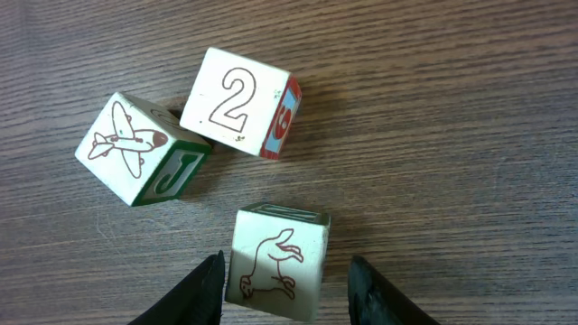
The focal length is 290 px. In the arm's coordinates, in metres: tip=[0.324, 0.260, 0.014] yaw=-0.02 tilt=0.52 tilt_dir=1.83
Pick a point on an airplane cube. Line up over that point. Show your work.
Airplane cube: at (139, 152)
Spot straight below the gripper: (285, 269)
Offset right in the image ≈ -0.050 m
Offset up in the image ≈ 0.038 m
Image right, in the arm's axes = (cos(yaw), sin(yaw)) = (cos(-0.02), sin(-0.02)) = (1.000, -0.020)
Image up, in the arm's axes = (-sin(yaw), cos(yaw)) = (0.020, 1.000)
Move = offset right × image right + offset up × image up = -0.050 × (1.000, -0.020) + 0.038 × (0.020, 1.000) = (-0.049, 0.039) m
Target = tip + move = (0.324, 0.260) + (-0.049, 0.039) = (0.275, 0.299) m
Distance to move = √((-0.049)² + 0.039²) = 0.063 m
Lined up before moving (within 0.02 m)? 0.063 ≥ 0.02, so no
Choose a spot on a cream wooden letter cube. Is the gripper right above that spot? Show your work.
Cream wooden letter cube: at (282, 234)
Spot straight below the gripper: (285, 269)
Offset right in the image ≈ 0.000 m
Offset up in the image ≈ 0.012 m
Image right, in the arm's axes = (cos(yaw), sin(yaw)) = (cos(-0.02), sin(-0.02)) = (1.000, -0.020)
Image up, in the arm's axes = (-sin(yaw), cos(yaw)) = (0.020, 1.000)
Move = offset right × image right + offset up × image up = 0.000 × (1.000, -0.020) + 0.012 × (0.020, 1.000) = (0.000, 0.012) m
Target = tip + move = (0.324, 0.260) + (0.000, 0.012) = (0.324, 0.272) m
Distance to move = √(0.000² + 0.012²) = 0.012 m
Lined up (within 0.02 m)? 0.012 < 0.02, so yes
